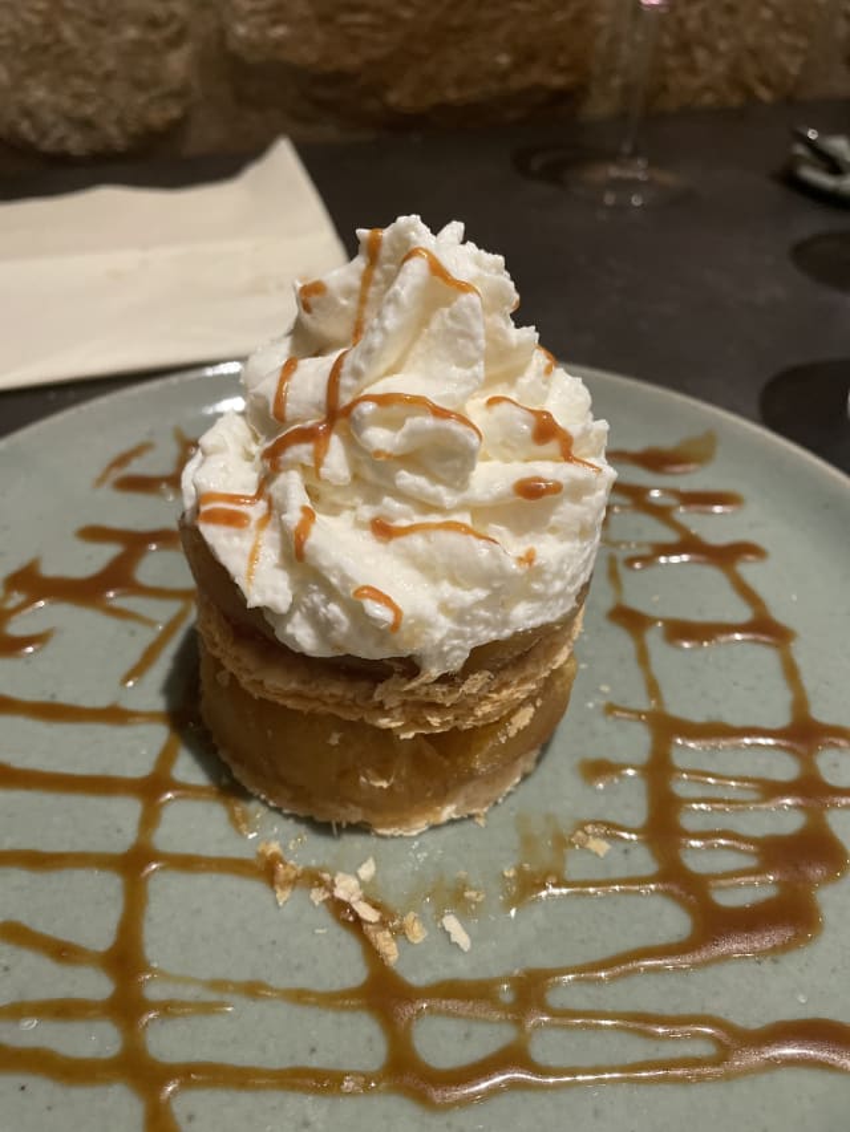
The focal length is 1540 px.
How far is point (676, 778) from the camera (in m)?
0.349
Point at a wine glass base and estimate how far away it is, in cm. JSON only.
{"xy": [622, 183], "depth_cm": 61.8}
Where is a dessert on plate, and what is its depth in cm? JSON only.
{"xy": [393, 540], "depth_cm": 30.6}
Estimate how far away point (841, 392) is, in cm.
48.3
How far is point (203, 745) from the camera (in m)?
0.354
